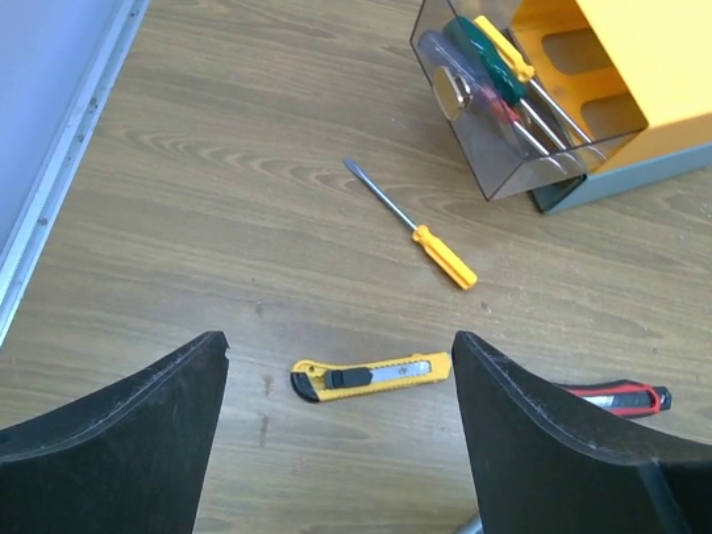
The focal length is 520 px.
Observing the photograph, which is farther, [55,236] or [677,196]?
[677,196]

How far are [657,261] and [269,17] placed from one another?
454 millimetres

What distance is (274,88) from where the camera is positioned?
487 millimetres

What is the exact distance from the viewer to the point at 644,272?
0.494m

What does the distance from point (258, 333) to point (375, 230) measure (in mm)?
136

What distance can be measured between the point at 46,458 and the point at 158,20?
51.8 centimetres

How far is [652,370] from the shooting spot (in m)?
0.459

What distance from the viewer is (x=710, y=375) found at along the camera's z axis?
1.539ft

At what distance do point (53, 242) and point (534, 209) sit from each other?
421 millimetres

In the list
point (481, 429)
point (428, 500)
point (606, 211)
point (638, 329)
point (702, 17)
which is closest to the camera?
point (481, 429)

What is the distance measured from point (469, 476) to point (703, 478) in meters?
0.387

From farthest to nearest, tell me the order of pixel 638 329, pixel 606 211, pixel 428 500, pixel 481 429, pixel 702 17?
pixel 606 211, pixel 638 329, pixel 702 17, pixel 428 500, pixel 481 429

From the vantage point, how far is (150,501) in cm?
9.7

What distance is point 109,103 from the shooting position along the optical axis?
1.477 ft

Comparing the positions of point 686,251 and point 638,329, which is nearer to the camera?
point 638,329

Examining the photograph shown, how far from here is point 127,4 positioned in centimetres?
50.3

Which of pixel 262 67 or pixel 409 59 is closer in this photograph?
pixel 262 67

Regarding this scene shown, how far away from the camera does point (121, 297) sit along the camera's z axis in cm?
39.4

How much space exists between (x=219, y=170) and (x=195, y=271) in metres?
0.094

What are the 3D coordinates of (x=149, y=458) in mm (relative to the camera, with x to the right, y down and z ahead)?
(-39, 36, 96)

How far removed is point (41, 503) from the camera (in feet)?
0.211

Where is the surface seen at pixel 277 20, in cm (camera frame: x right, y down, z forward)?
(-7.9, -24.6, 51.6)

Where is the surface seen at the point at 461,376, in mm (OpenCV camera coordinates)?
(29, 30, 141)
